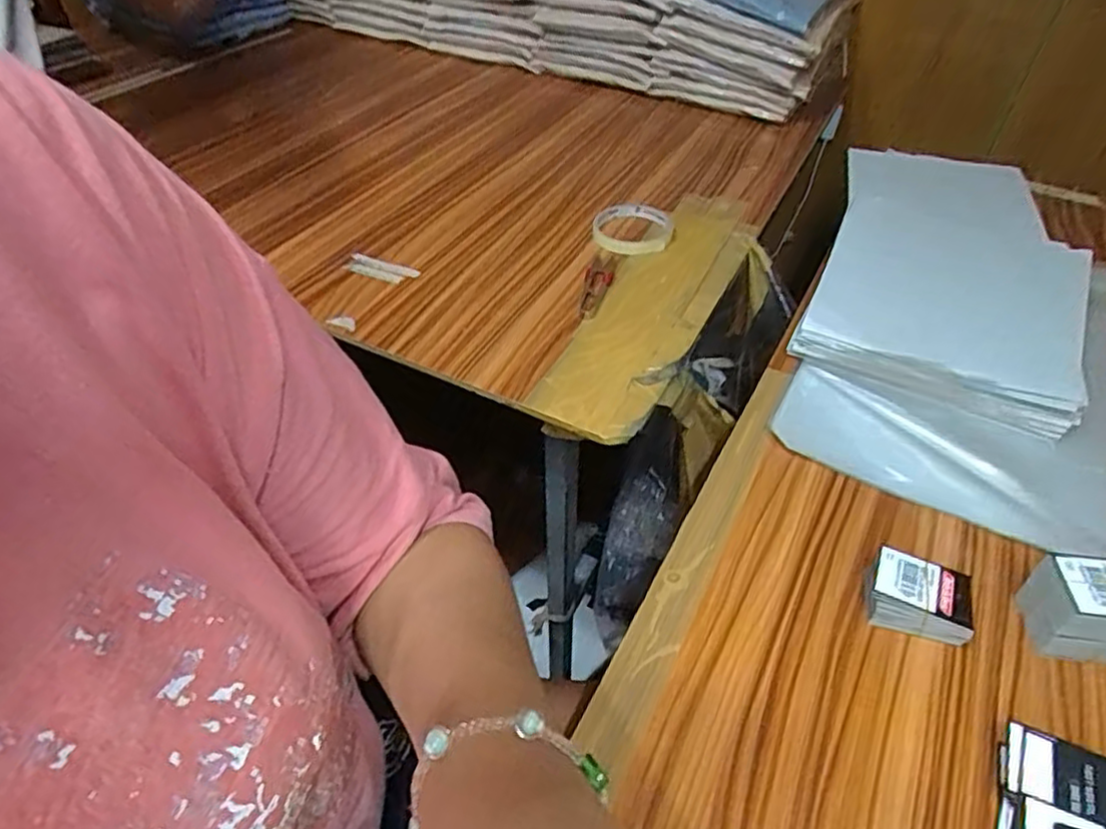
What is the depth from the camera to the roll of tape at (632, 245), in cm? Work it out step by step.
Edge pixels: (591, 229), (673, 229)
True size across the view ~ 8.6 cm
Apparent size = 673 - 591 = 82 px
Focal length ~ 660 px
Distance from the camera = focal length * true size / apparent size = 660 * 8.6 / 82 = 69.2 cm
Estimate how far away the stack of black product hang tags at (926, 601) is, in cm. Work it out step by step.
Edge pixels: (866, 582), (972, 609)
True size across the view ~ 6.5 cm
Apparent size = sqrt((972 - 866)**2 + (609 - 582)**2) = 109 px
Distance from the camera = focal length * true size / apparent size = 660 * 6.5 / 109 = 39.4 cm
